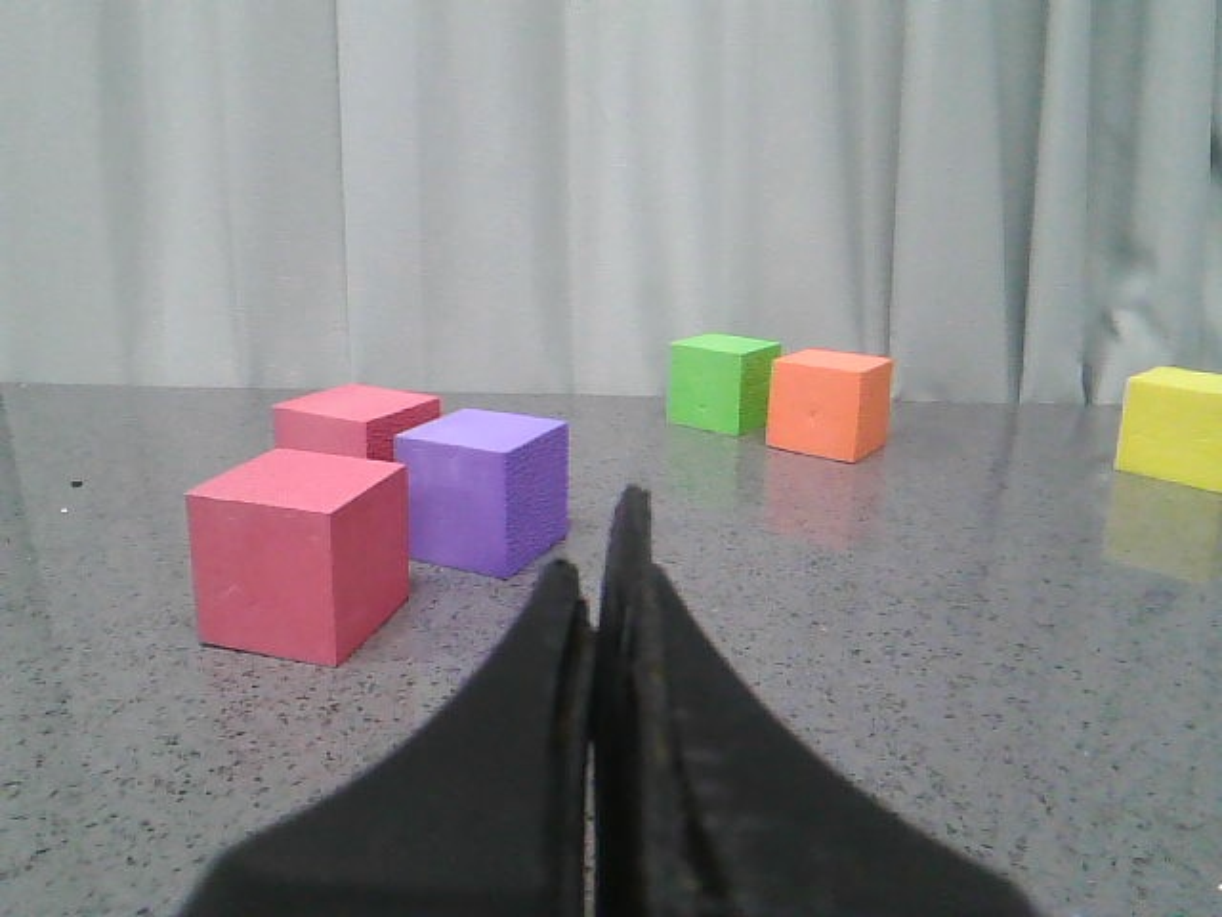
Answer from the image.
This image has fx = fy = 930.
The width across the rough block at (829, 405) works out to 0.082 m.
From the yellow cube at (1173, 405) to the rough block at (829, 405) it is 0.201 m.
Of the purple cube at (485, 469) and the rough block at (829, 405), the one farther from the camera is the rough block.
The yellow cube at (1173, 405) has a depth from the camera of 0.570 m.
